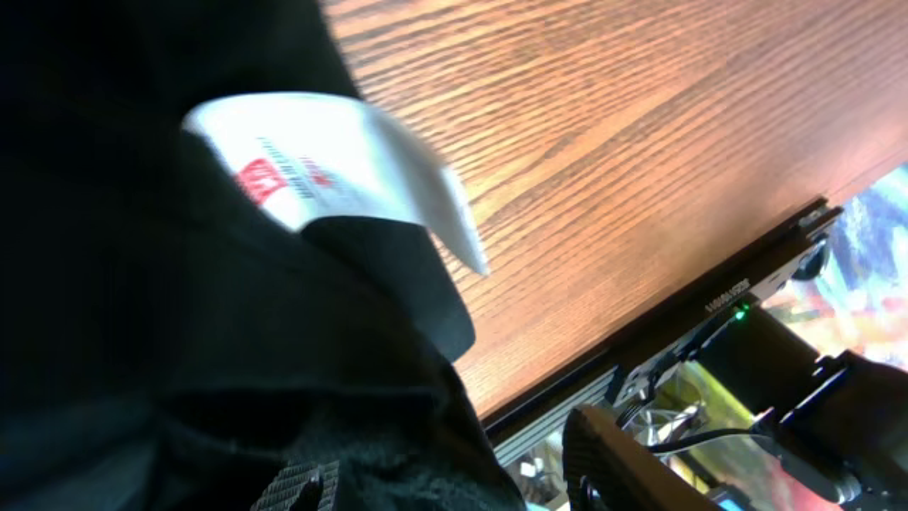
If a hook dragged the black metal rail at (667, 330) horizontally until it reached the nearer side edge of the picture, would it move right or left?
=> Right.
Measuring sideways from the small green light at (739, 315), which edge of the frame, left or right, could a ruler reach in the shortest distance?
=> Right.
